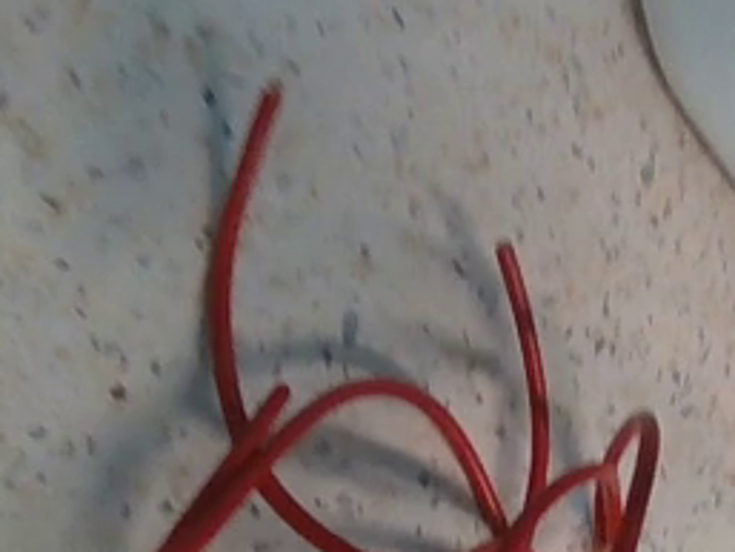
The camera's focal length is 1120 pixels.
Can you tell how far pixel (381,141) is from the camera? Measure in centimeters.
About 18.9 centimeters.

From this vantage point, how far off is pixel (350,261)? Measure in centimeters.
It's roughly 18.2 centimeters from the lens.

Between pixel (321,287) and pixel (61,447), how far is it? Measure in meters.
About 0.049 meters, straight-line.

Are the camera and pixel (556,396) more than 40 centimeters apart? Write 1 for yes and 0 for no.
0

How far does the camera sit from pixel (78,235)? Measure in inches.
6.1 inches, roughly.

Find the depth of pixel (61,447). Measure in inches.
Its depth is about 5.9 inches.

